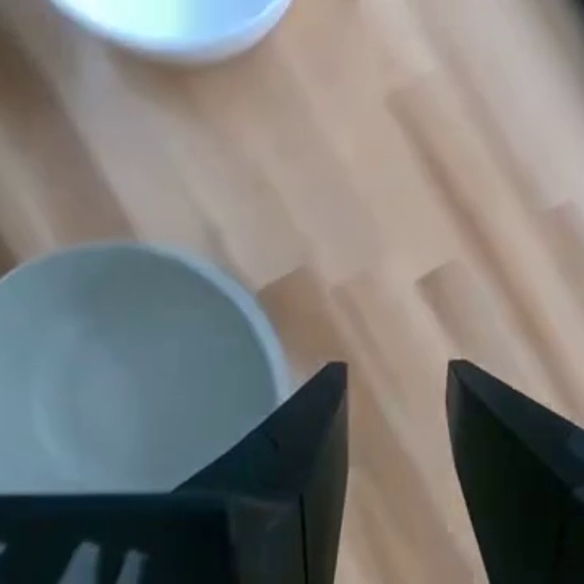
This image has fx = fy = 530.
- So is the white bowl at x=114, y=372 left of the fingers, or right of them?
- left
- gripper pushed 10 centimeters where it points... still short of the white bowl at x=114, y=372?
- yep
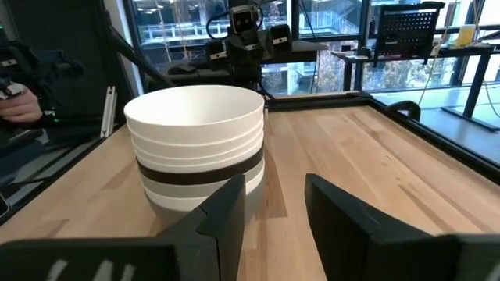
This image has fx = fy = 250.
- So is the top white bowl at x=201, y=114 left of the fingers, or right of them?
- left
- gripper pushed 10 centimeters where it points... still short of the top white bowl?
- yep
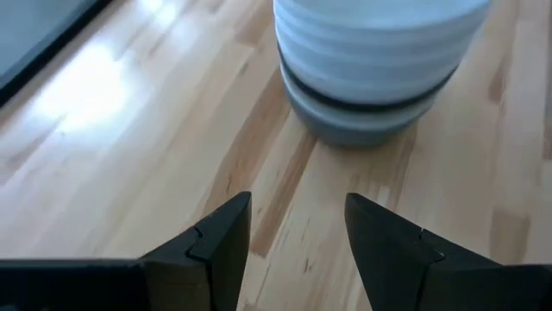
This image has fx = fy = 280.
- So is the top white bowl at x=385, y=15 left of the fingers, or right of them?
- right
- gripper pushed 5 centimeters where it points... still short of the top white bowl?
- yep
